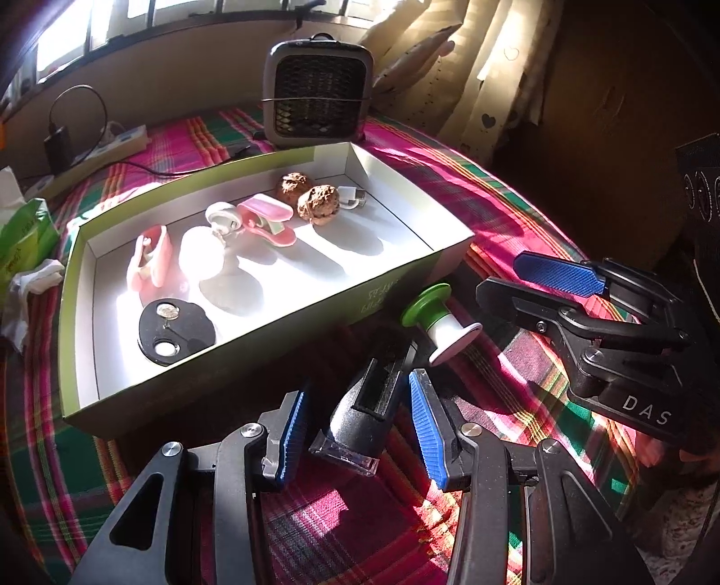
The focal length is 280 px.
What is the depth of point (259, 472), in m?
0.06
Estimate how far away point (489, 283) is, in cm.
11.8
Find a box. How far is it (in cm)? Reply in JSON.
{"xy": [268, 299], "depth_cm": 14.8}
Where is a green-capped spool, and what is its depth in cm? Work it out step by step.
Pixel: (428, 307)
Endpoints: (418, 295), (437, 320)
Span in the image = √((437 - 418)² + (320 - 295)²) = 31 px
Real span ≈ 1.6 cm
Depth = focal length × real span / span in the image = 280 × 1.6 / 31 = 14.5 cm
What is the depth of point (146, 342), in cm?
9.2
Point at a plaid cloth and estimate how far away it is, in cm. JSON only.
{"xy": [338, 527], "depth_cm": 8.9}
